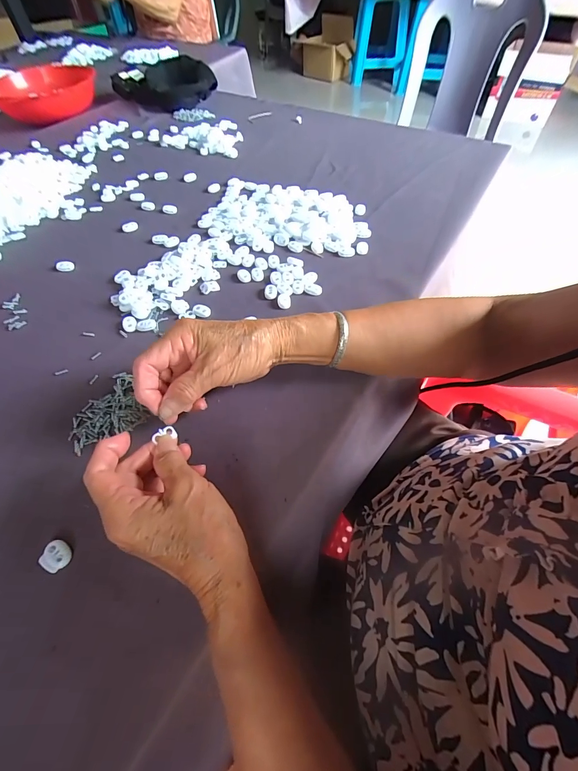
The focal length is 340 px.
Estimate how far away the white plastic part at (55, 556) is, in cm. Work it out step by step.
Endpoints: (42, 569), (67, 543)
Physical span ≈ 2.7 cm
Span in the image = sqrt((67 - 42)^2 + (569 - 543)^2) = 36 px
Depth = focal length * physical span / span in the image = 340 * 2.7 / 36 = 25.5 cm
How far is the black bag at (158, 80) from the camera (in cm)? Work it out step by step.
Endpoints: (122, 98), (214, 72)
Physical span ≈ 22.3 cm
Span in the image = sqrt((214 - 122)^2 + (98 - 72)^2) = 96 px
Depth = focal length * physical span / span in the image = 340 * 22.3 / 96 = 79.0 cm
